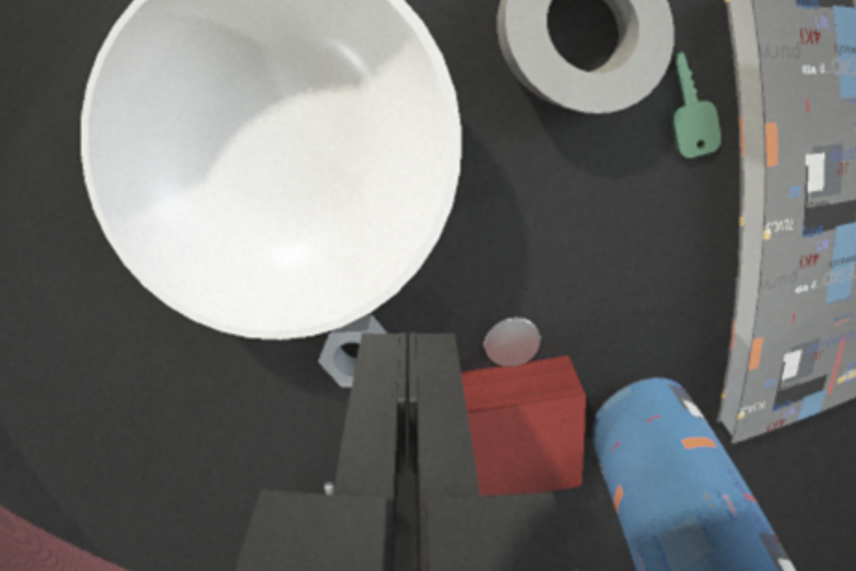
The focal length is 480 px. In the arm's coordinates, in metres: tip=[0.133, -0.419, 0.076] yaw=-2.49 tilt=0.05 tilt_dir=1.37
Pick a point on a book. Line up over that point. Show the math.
Book: at (830, 197)
Going straight down, the gripper lands at: (414, 277)
Gap right in the picture ≈ 0.175 m
Gap up in the picture ≈ 0.049 m
Picture right, in the arm's axes = (cos(yaw), sin(yaw)) = (cos(-2.49), sin(-2.49)) = (-0.795, -0.606)
Picture up, in the arm's axes = (-sin(yaw), cos(yaw)) = (0.606, -0.795)
Move = gap right × picture right + gap up × picture up = 0.175 × (-0.795, -0.606) + 0.049 × (0.606, -0.795) = (-0.109, -0.145) m
New position = tip + move = (0.133, -0.419) + (-0.109, -0.145) = (0.024, -0.564) m
Length of the move = √((-0.109)² + (-0.145)²) = 0.181 m
Lined up before moving (within 0.02 m)? 0.181 ≥ 0.02, so no
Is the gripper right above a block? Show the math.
Block: at (527, 427)
Going straight down, the gripper lands at: (414, 277)
Gap right in the picture ≈ 0.045 m
Gap up in the picture ≈ -0.051 m
Picture right, in the arm's axes = (cos(yaw), sin(yaw)) = (cos(-2.49), sin(-2.49)) = (-0.795, -0.606)
Picture up, in the arm's axes = (-sin(yaw), cos(yaw)) = (0.606, -0.795)
Move = gap right × picture right + gap up × picture up = 0.045 × (-0.795, -0.606) + (-0.051) × (0.606, -0.795) = (-0.067, 0.013) m
New position = tip + move = (0.133, -0.419) + (-0.067, 0.013) = (0.066, -0.406) m
Length of the move = √((-0.067)² + 0.013²) = 0.068 m
Lined up (within 0.02 m)? 0.068 ≥ 0.02, so no
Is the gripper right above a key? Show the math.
Key: at (693, 117)
Going straight down, the gripper lands at: (414, 277)
Gap right in the picture ≈ 0.105 m
Gap up in the picture ≈ 0.070 m
Picture right, in the arm's axes = (cos(yaw), sin(yaw)) = (cos(-2.49), sin(-2.49)) = (-0.795, -0.606)
Picture up, in the arm's axes = (-sin(yaw), cos(yaw)) = (0.606, -0.795)
Move = gap right × picture right + gap up × picture up = 0.105 × (-0.795, -0.606) + 0.070 × (0.606, -0.795) = (-0.041, -0.119) m
New position = tip + move = (0.133, -0.419) + (-0.041, -0.119) = (0.092, -0.538) m
Length of the move = √((-0.041)² + (-0.119)²) = 0.126 m
Lined up (within 0.02 m)? 0.126 ≥ 0.02, so no
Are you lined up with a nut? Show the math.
Nut: at (341, 360)
Going straight down, the gripper lands at: (414, 277)
Gap right in the picture ≈ -0.030 m
Gap up in the picture ≈ -0.035 m
Picture right, in the arm's axes = (cos(yaw), sin(yaw)) = (cos(-2.49), sin(-2.49)) = (-0.795, -0.606)
Picture up, in the arm's axes = (-sin(yaw), cos(yaw)) = (0.606, -0.795)
Move = gap right × picture right + gap up × picture up = -0.030 × (-0.795, -0.606) + (-0.035) × (0.606, -0.795) = (0.003, 0.046) m
New position = tip + move = (0.133, -0.419) + (0.003, 0.046) = (0.136, -0.373) m
Length of the move = √(0.003² + 0.046²) = 0.046 m
Lined up (within 0.02 m)? 0.046 ≥ 0.02, so no
